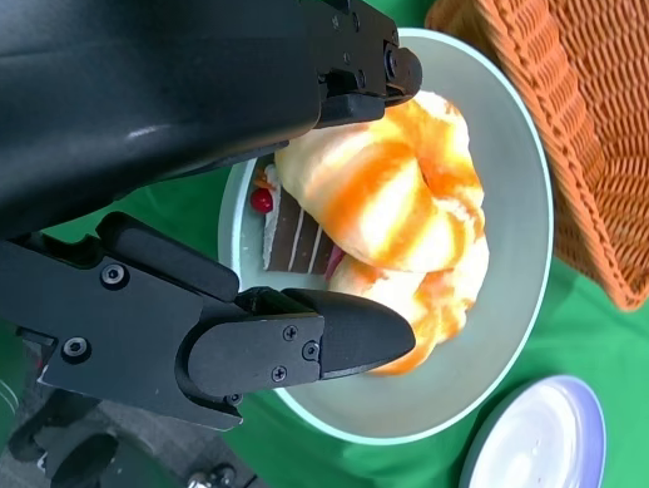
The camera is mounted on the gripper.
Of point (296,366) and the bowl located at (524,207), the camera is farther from the bowl located at (524,207).
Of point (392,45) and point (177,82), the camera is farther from point (392,45).
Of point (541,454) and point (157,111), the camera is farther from point (541,454).
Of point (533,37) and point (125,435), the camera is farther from point (125,435).
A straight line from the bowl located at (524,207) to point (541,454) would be 27.5 cm long.
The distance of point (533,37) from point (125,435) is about 64.6 cm.
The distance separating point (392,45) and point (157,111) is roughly 9.1 cm.
